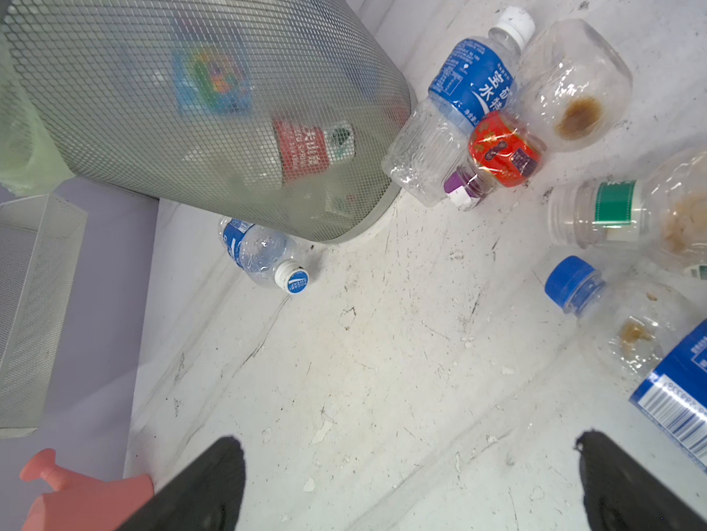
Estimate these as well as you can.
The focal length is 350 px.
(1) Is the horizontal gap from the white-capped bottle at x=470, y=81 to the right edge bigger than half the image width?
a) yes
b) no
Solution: b
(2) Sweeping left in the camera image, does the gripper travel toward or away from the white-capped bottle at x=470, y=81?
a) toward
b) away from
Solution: b
